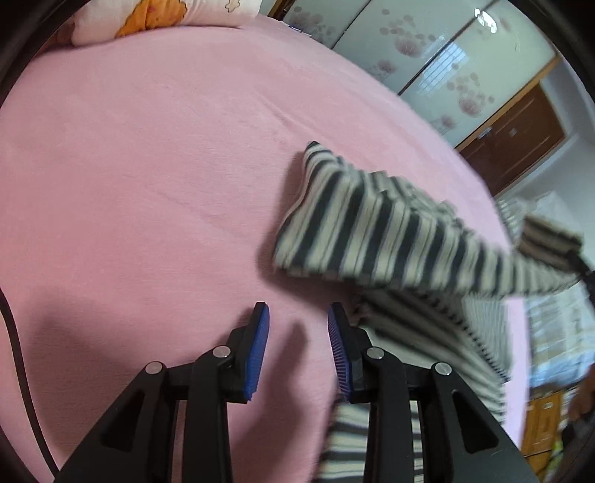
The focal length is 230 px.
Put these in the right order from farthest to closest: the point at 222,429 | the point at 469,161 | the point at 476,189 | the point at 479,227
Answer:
the point at 469,161 > the point at 476,189 > the point at 479,227 > the point at 222,429

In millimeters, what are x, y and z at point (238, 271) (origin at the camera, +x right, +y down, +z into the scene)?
(-34, 11, 130)

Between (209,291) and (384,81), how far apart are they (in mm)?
2044

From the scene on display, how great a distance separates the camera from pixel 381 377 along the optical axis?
0.202 ft

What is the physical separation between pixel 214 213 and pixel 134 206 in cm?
5.3

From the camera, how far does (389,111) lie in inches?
19.70

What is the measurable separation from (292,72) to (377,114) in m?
0.206

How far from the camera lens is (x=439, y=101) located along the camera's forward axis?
1.292 meters

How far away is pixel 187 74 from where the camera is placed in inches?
6.74

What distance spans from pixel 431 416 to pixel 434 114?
212.5 centimetres

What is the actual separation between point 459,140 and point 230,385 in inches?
88.15

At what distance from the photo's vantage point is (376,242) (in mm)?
133

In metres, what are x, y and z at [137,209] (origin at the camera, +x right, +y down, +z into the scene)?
(-0.097, -0.026, 0.114)

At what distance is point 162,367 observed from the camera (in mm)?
62

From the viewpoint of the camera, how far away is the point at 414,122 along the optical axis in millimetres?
686

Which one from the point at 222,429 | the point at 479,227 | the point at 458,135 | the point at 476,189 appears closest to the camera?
the point at 222,429

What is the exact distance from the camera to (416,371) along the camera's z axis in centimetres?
6.5

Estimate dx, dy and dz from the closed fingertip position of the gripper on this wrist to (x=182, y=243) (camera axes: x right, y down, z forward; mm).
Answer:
(-66, -40, -9)

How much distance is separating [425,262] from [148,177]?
19.9 cm

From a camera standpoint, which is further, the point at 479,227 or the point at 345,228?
the point at 479,227

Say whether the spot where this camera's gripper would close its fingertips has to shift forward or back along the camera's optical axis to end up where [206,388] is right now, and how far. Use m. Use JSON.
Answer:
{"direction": "back", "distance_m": 0.074}

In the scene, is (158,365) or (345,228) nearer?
(158,365)

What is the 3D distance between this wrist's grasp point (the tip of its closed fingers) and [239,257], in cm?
4.6

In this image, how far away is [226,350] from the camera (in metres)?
0.076

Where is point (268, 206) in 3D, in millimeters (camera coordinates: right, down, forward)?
(-20, -33, 160)

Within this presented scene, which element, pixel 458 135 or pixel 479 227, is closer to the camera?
pixel 479 227

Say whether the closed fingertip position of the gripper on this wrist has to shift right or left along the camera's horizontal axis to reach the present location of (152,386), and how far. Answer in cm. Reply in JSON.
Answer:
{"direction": "left", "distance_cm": 4.6}
